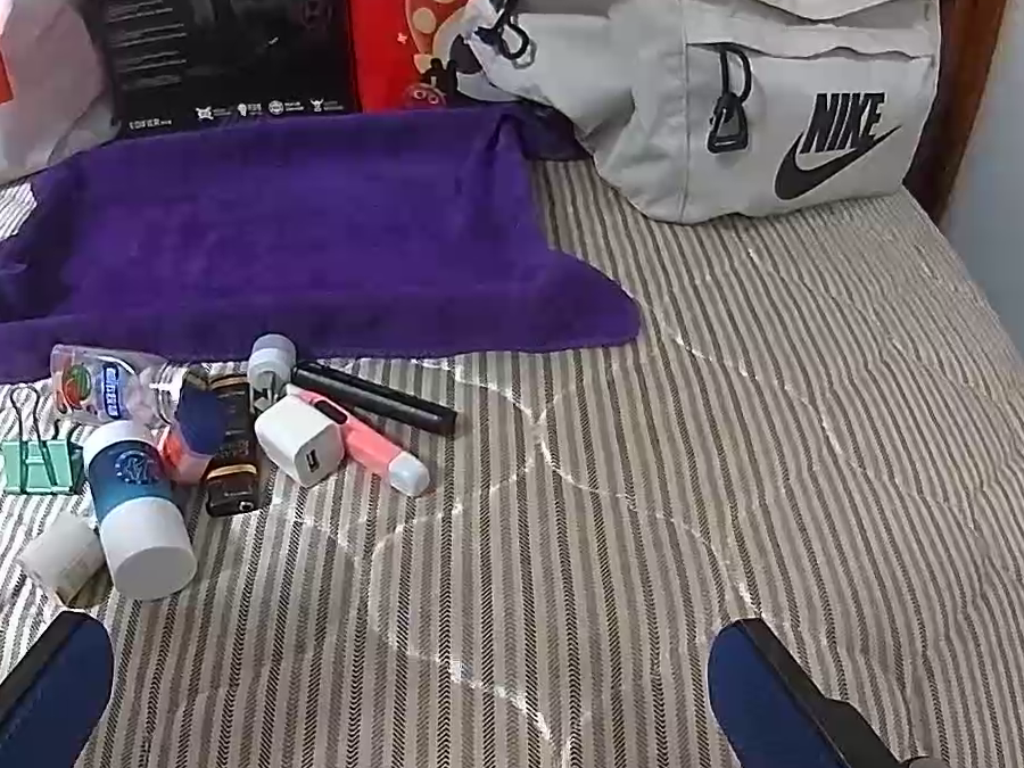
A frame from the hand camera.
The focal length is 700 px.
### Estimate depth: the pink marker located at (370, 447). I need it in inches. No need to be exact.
About 12 in.

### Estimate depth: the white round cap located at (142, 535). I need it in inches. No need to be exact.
About 10 in.

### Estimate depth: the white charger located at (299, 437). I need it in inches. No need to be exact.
About 12 in.

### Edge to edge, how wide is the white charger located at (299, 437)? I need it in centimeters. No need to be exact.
About 4 cm.

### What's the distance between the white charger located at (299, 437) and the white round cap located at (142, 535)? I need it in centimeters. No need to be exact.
About 8 cm.

